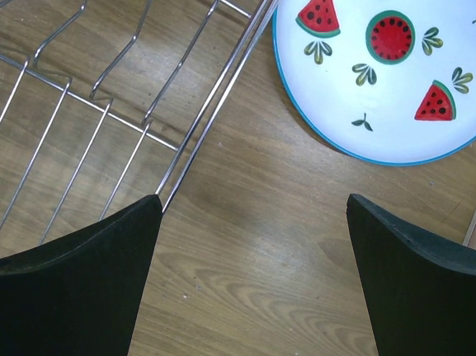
Q: In which lateral direction, left or right, does the dish rack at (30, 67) sit relative to the gripper? Reply in plain English.
A: Left, judging by the image.
Q: The dish rack: still ahead of the fingertips after they advance 8.6 centimeters in the direction they face? Return a boolean.
A: True
